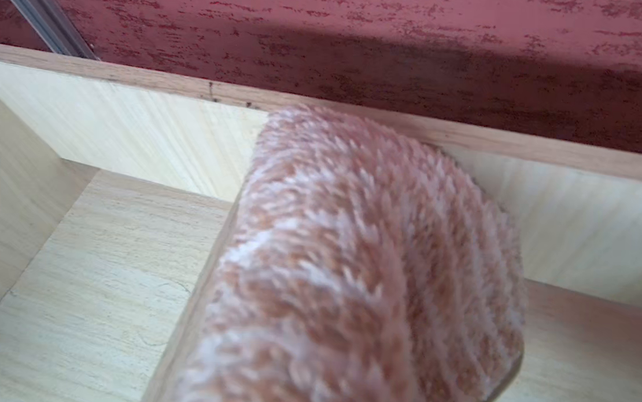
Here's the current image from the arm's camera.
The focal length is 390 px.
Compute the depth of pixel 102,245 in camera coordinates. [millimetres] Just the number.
275

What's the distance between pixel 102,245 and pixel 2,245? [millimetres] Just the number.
54

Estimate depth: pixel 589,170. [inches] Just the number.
4.8

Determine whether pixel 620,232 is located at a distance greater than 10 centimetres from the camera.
Yes.

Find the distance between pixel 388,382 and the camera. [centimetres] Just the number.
6.7

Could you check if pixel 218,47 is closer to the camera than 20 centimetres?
No.

